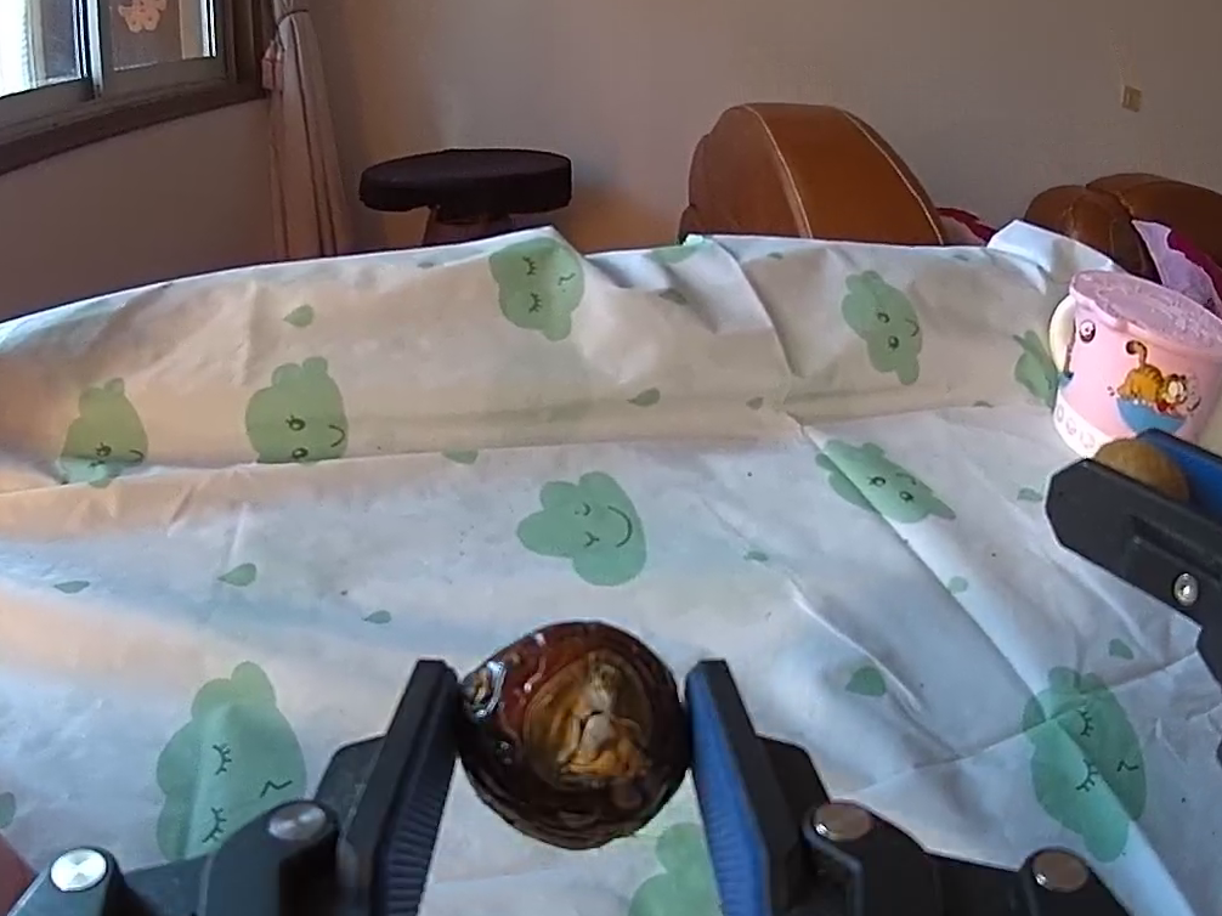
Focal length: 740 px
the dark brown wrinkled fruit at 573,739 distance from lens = 102 mm
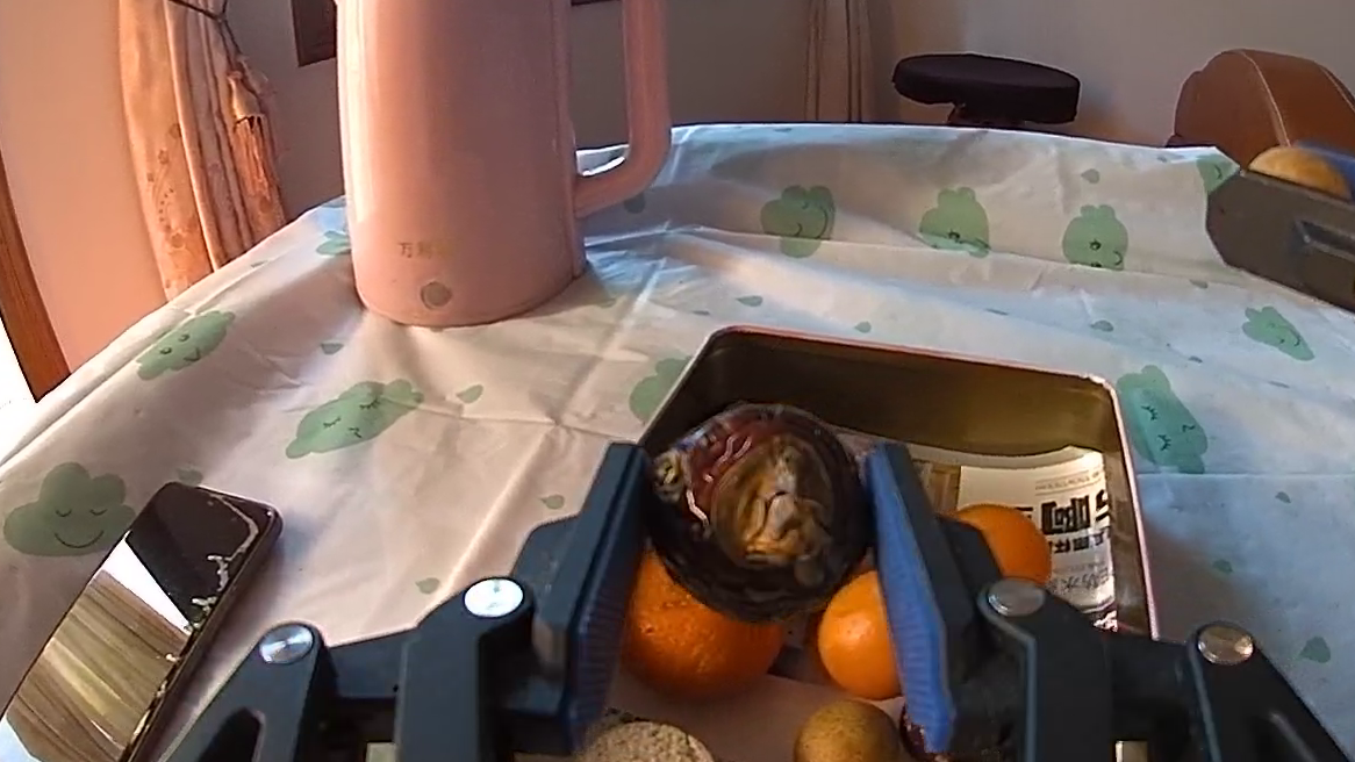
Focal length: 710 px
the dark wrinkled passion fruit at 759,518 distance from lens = 102 mm
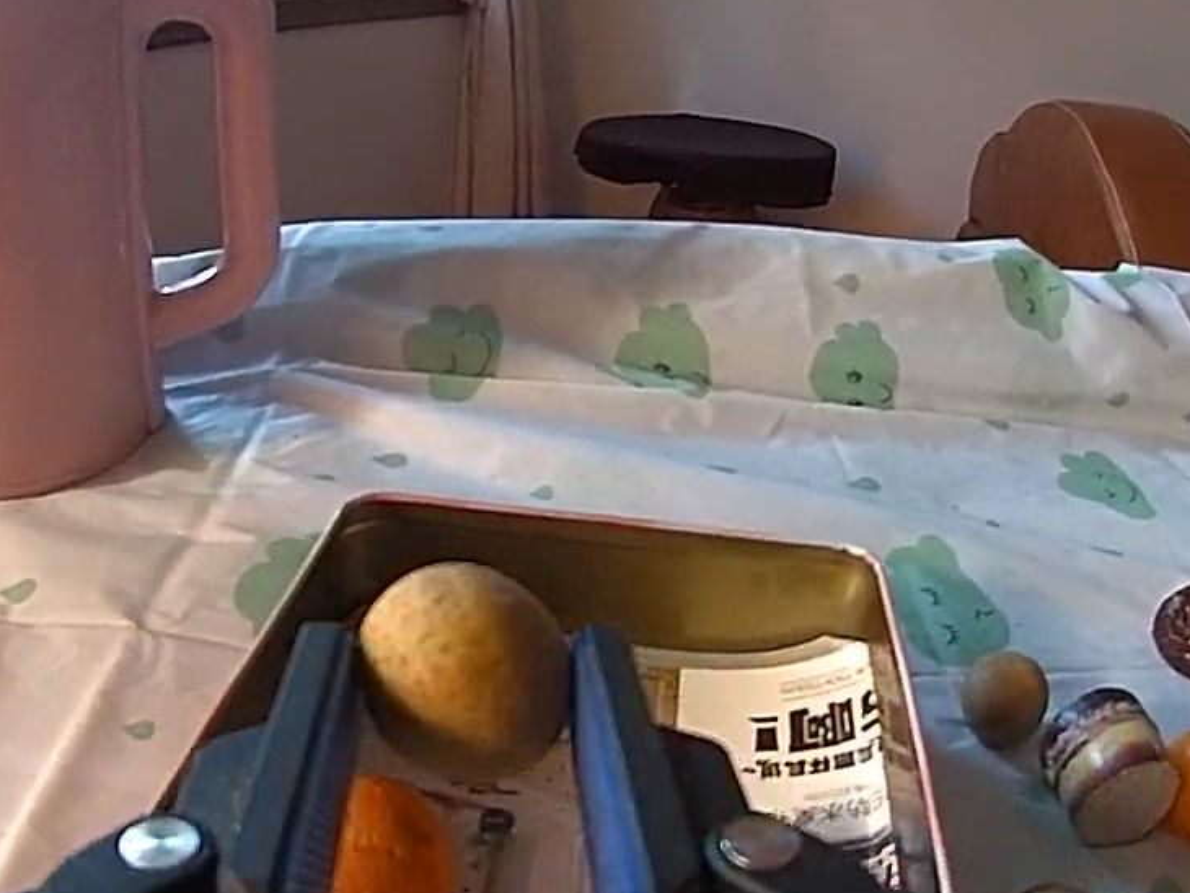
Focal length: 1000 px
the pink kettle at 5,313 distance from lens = 340 mm
